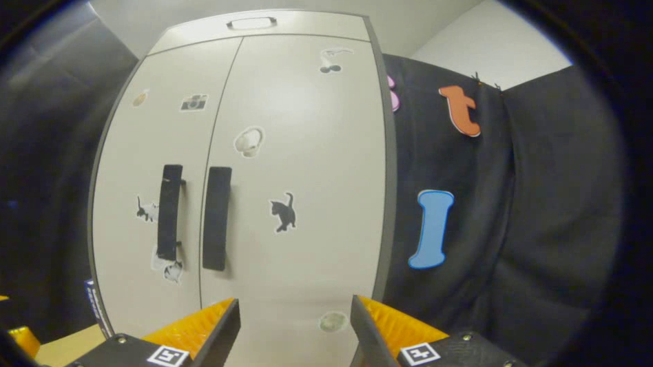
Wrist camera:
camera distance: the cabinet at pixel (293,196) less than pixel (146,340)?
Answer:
no
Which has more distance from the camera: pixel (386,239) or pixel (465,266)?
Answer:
pixel (465,266)
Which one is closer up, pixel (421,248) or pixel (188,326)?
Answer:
pixel (188,326)
